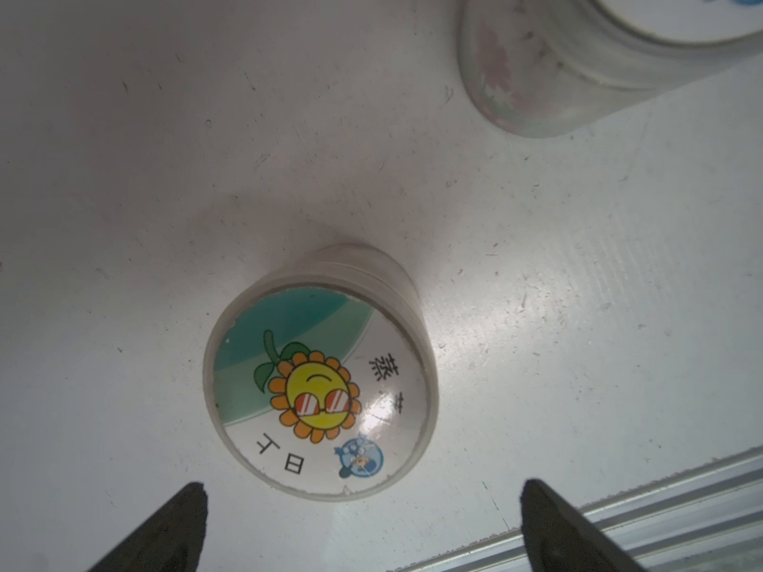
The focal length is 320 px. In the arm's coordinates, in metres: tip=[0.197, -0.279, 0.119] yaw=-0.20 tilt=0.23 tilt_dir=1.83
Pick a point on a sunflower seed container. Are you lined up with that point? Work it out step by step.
Sunflower seed container: at (320, 371)
Where the gripper would land: (354, 449)
Gap right in the picture ≈ -0.011 m
Gap up in the picture ≈ 0.027 m
Picture right, in the arm's axes = (cos(yaw), sin(yaw)) = (cos(-0.20), sin(-0.20)) = (0.980, -0.199)
Picture up, in the arm's axes = (-sin(yaw), cos(yaw)) = (0.199, 0.980)
Move = gap right × picture right + gap up × picture up = -0.011 × (0.980, -0.199) + 0.027 × (0.199, 0.980) = (-0.005, 0.029) m
Target = tip + move = (0.197, -0.279) + (-0.005, 0.029) = (0.192, -0.250) m
Length of the move = √((-0.005)² + 0.029²) = 0.029 m
Lined up (within 0.02 m)? 0.029 ≥ 0.02, so no
